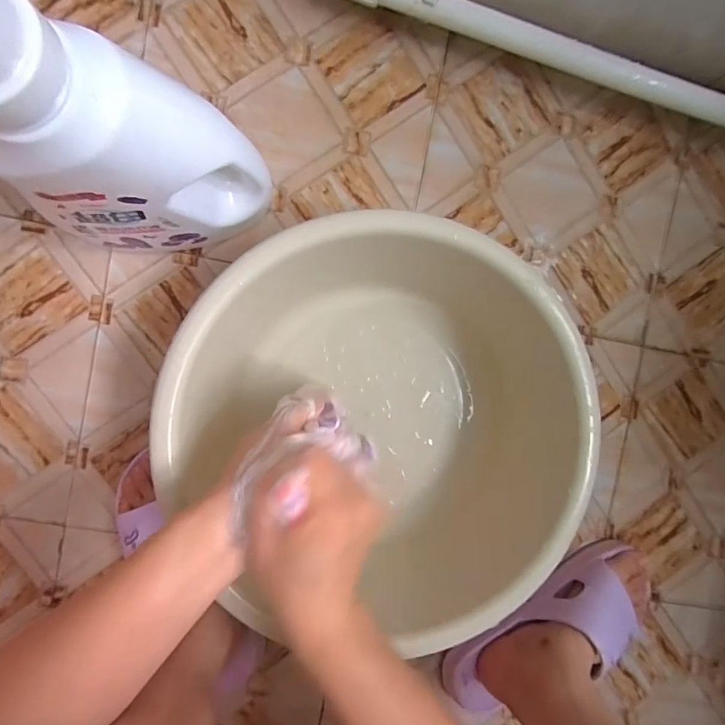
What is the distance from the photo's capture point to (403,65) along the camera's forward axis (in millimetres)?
461

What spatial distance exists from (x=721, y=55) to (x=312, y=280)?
0.461 meters

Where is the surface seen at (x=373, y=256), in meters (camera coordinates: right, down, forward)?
(0.012, -0.115, 0.476)

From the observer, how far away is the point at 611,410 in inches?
20.34

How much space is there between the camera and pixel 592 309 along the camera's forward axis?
1.666 ft

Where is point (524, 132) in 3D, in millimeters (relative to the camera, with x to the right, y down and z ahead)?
(178, -252, 482)

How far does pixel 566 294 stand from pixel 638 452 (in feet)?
0.687

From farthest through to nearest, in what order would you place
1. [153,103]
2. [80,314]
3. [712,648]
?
[712,648] > [80,314] > [153,103]

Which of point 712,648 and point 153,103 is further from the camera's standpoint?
point 712,648

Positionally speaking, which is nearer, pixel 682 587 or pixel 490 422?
pixel 490 422

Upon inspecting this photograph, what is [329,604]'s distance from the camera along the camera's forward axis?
0.853ft

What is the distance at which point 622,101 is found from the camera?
0.491 metres

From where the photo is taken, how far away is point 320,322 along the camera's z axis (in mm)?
476

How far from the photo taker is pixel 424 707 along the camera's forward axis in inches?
10.45

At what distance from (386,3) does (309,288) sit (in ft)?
0.902

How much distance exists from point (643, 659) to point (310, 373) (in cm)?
53.4

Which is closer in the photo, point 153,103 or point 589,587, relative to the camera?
point 153,103

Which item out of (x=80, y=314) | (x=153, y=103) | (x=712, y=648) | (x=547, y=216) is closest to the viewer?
(x=153, y=103)

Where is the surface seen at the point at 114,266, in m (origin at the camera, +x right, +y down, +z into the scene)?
(-0.251, -0.097, 0.449)

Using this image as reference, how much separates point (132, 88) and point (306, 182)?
24.0 centimetres

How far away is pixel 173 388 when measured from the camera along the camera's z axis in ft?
1.101

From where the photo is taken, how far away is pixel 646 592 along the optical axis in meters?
0.505

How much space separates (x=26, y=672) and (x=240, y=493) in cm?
13.3
